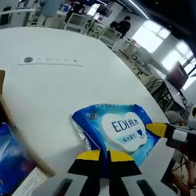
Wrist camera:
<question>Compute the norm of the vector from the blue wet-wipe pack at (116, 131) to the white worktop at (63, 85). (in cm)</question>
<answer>around 24.0cm</answer>
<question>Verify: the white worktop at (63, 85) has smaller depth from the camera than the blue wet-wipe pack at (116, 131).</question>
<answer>no</answer>
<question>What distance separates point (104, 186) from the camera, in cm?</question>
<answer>around 15.7cm</answer>
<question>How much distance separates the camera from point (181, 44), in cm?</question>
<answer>around 257.3cm</answer>
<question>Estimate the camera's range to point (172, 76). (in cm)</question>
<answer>around 70.6cm</answer>
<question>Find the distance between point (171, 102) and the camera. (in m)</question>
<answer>around 1.456m</answer>
